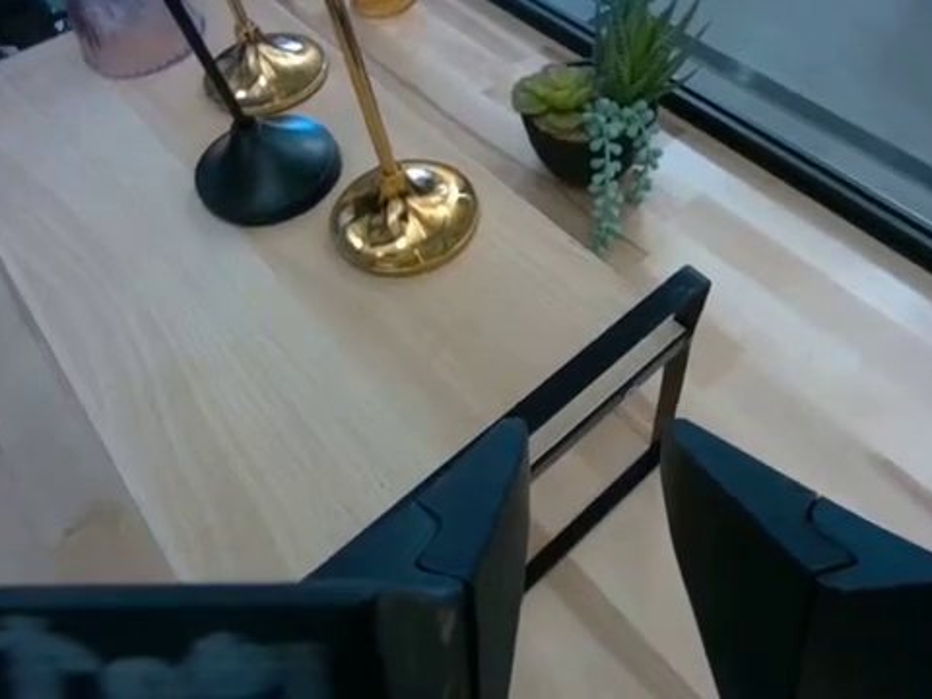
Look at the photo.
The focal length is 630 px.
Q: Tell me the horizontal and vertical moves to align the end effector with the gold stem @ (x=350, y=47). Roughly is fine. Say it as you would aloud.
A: three inches to the left, three inches up
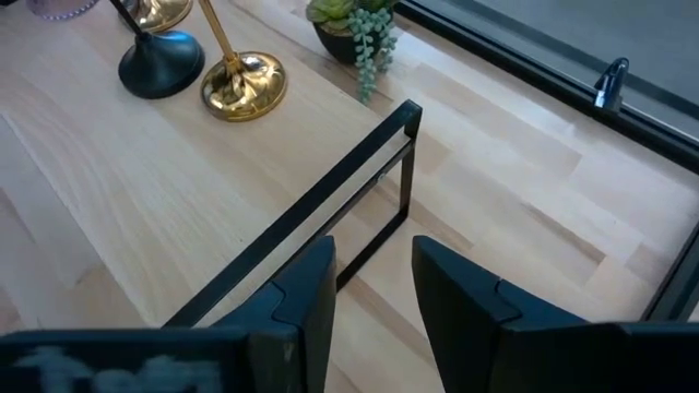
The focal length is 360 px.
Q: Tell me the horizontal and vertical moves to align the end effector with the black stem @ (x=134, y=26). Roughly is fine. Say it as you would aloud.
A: seven inches to the left, three inches up
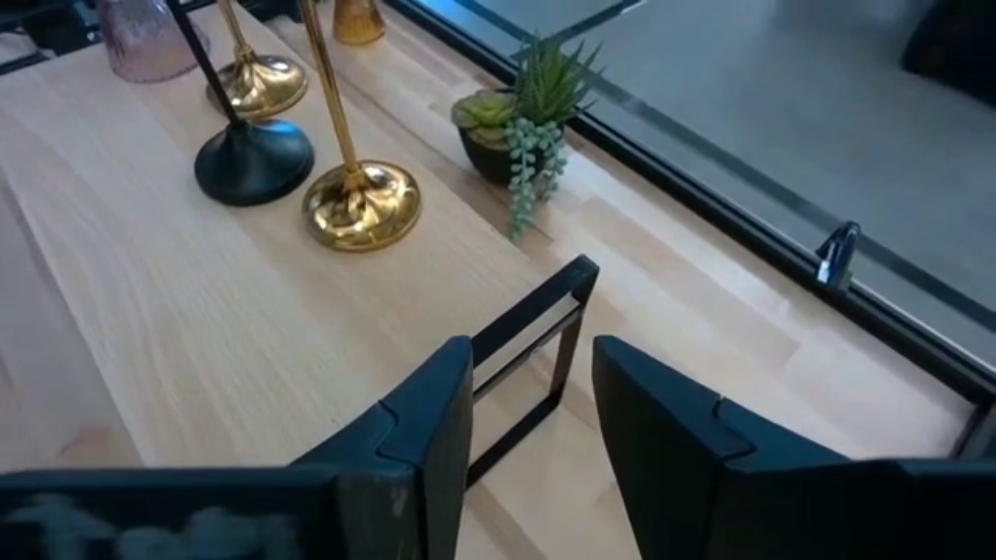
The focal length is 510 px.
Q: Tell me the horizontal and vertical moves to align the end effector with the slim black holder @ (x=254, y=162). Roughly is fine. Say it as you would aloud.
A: six inches to the left, one inch up
